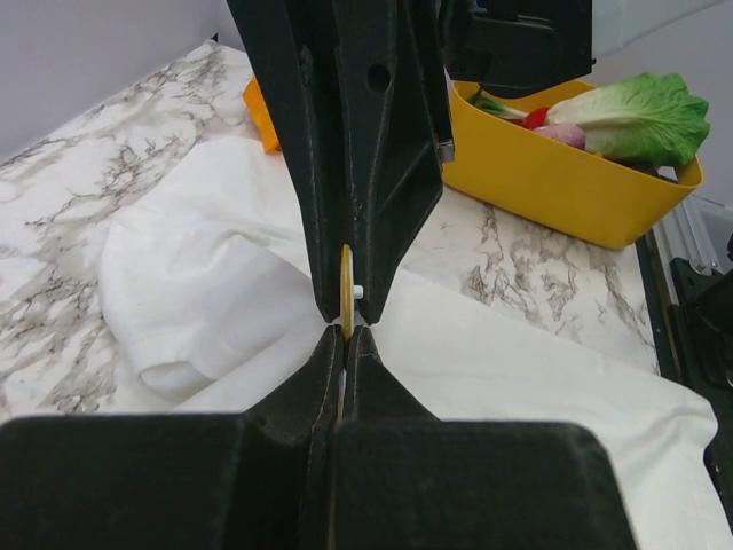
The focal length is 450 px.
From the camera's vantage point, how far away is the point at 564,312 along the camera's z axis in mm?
486

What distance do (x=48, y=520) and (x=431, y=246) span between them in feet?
1.610

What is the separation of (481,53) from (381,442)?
242mm

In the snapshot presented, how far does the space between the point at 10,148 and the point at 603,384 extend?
2.107 feet

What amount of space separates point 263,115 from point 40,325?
0.337m

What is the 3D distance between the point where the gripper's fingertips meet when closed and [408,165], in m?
0.071

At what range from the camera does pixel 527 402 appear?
1.296 feet

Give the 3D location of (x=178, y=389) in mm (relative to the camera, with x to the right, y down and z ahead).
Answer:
(-144, 82, 336)

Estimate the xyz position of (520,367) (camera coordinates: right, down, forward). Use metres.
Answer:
(0.142, 0.081, 0.420)

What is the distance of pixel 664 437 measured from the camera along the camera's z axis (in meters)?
0.399

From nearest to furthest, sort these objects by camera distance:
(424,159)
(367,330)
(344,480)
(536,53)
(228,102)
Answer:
(344,480) < (367,330) < (424,159) < (536,53) < (228,102)

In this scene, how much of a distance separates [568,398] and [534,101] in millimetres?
449

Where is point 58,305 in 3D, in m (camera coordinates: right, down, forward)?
(-0.252, 0.020, 0.360)

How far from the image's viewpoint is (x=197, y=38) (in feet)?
2.316

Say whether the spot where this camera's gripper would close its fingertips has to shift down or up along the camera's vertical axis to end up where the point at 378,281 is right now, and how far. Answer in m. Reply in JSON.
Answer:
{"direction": "up", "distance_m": 0.018}

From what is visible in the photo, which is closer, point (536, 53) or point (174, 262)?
point (536, 53)

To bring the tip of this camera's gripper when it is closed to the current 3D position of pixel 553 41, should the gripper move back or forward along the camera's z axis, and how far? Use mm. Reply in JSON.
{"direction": "forward", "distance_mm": 74}

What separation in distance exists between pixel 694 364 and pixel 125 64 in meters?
0.765

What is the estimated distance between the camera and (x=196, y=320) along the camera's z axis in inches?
14.82

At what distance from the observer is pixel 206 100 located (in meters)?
0.606

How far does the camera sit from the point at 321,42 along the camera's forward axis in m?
0.159

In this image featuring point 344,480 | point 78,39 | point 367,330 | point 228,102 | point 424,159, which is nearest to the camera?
point 344,480

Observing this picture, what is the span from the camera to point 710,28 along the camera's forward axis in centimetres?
58.5

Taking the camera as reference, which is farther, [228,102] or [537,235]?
[228,102]

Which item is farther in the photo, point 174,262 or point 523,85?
point 174,262

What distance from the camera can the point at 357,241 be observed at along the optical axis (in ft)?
0.497

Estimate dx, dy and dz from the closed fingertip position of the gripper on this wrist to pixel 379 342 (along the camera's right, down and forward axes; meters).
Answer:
(0.015, 0.036, 0.253)
